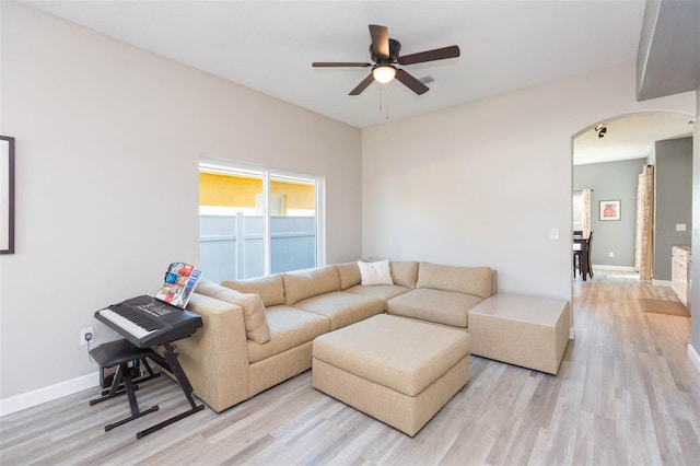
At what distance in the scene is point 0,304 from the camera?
7.34 feet

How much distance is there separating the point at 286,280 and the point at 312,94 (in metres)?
2.22

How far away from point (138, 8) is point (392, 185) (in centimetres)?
355

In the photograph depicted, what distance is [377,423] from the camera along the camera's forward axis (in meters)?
2.15

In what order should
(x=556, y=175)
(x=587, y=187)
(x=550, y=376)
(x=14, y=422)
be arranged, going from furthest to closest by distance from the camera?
(x=587, y=187) > (x=556, y=175) > (x=550, y=376) > (x=14, y=422)

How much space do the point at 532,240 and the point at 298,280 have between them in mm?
2759

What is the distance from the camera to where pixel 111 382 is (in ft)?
8.74

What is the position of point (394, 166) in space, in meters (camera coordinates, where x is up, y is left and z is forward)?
(1.02, -0.68, 4.95)

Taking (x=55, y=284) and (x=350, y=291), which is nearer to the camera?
(x=55, y=284)

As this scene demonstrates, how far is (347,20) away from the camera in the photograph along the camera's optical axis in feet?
8.05

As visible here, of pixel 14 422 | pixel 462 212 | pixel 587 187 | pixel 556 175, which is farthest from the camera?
pixel 587 187

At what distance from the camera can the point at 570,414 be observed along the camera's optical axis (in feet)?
7.27

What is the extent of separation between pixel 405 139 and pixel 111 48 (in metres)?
3.52

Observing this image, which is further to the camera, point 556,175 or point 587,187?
point 587,187

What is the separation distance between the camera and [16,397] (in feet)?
7.59

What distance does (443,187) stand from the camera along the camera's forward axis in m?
4.45

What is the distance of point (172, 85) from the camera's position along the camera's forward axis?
3047 millimetres

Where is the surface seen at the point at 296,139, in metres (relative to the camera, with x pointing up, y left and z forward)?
(1.24, 0.70, 4.27)

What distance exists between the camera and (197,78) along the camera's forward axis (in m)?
3.23

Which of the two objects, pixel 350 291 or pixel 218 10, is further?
pixel 350 291

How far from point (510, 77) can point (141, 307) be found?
13.4 ft

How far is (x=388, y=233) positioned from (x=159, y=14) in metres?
3.71

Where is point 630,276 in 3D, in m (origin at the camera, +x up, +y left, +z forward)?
(-0.97, -6.30, 7.23)
